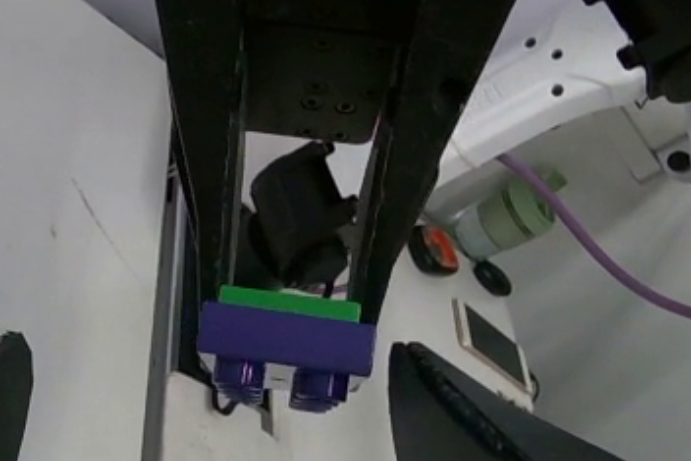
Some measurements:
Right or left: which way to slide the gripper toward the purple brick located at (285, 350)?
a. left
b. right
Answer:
b. right
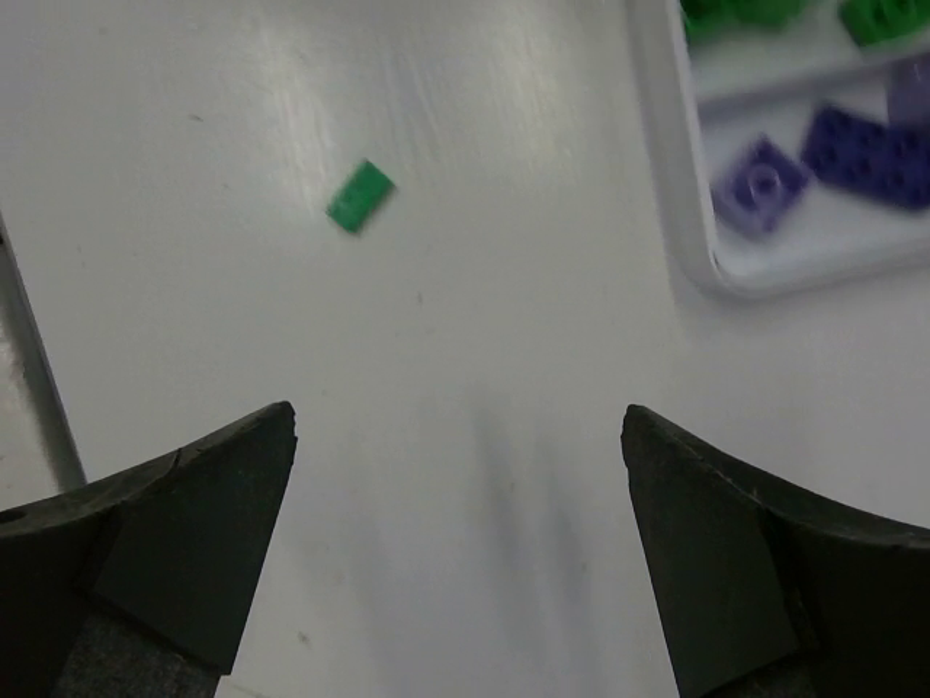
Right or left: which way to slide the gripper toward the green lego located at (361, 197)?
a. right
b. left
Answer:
b. left
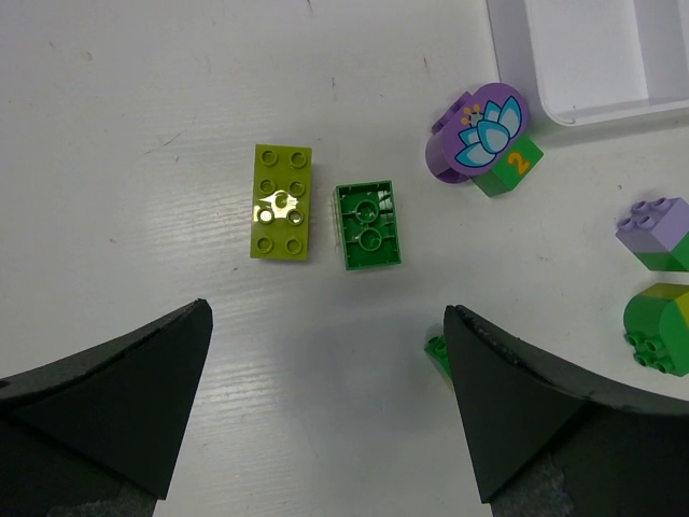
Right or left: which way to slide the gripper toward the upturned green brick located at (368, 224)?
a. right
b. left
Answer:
a. right
